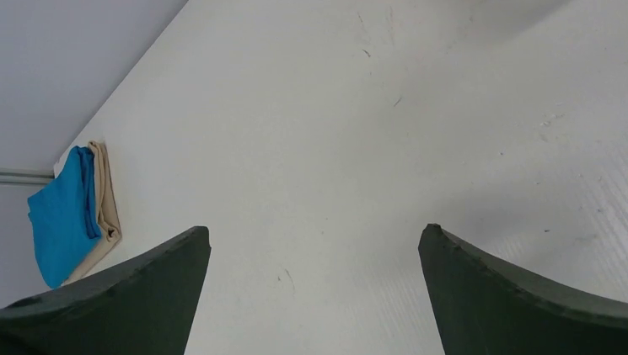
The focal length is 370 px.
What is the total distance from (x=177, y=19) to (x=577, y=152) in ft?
1.97

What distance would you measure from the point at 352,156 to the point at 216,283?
10.52 inches

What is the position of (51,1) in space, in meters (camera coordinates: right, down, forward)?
(-0.378, -0.254, 0.531)

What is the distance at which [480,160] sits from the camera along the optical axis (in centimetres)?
31.6

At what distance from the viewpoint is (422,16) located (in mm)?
360

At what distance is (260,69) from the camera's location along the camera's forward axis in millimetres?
486

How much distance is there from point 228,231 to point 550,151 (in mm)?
379

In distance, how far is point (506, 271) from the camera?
93 mm

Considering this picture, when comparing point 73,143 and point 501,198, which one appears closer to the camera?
point 501,198

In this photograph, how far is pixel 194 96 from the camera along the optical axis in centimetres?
56.7

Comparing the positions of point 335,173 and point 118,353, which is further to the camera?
point 335,173

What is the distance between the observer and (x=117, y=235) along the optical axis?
0.66 meters

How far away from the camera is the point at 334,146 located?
40.5cm

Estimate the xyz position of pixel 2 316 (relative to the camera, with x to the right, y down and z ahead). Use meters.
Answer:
(-0.049, 0.022, 0.056)

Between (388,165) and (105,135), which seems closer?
(388,165)

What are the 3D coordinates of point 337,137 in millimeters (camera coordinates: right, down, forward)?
(26, -44, 405)

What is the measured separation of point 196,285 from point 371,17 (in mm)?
352

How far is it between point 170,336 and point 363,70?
0.34 m

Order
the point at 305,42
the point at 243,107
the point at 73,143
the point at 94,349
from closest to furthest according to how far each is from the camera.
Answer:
the point at 94,349, the point at 305,42, the point at 243,107, the point at 73,143

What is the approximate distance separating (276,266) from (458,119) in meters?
0.26

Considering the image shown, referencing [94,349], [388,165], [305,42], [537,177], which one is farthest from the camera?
[305,42]

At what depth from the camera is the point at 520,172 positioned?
29.6cm

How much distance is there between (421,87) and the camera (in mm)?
354
